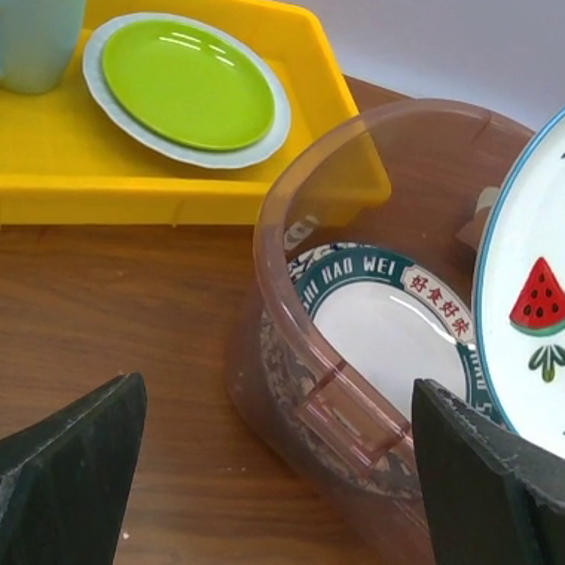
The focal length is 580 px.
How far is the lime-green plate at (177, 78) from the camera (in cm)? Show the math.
Physical size ≈ 15.0 cm
Edges: (106, 43), (271, 126)
Size in the image = √((271 - 106)² + (126 - 43)²) = 185 px
Depth = focal length × physical size / size in the image = 580 × 15.0 / 185 = 47.0 cm
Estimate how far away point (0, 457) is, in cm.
9.1
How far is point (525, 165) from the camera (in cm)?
25.5
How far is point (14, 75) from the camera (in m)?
0.442
